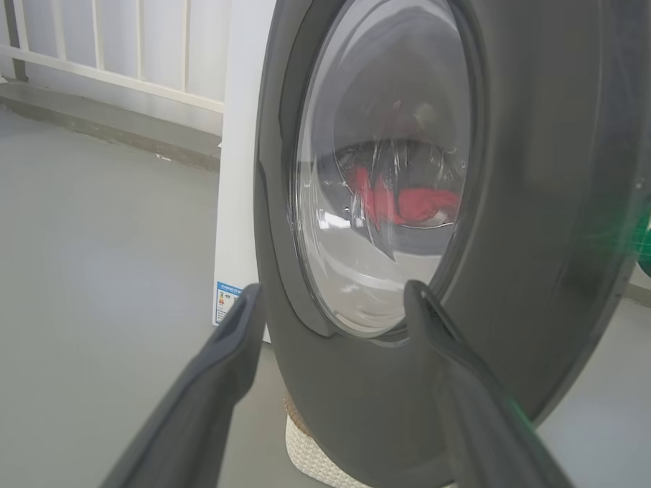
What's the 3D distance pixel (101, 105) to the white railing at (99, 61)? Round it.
17 cm
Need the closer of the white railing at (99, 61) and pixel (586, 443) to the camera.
pixel (586, 443)
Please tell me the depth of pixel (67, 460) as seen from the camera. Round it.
44 cm
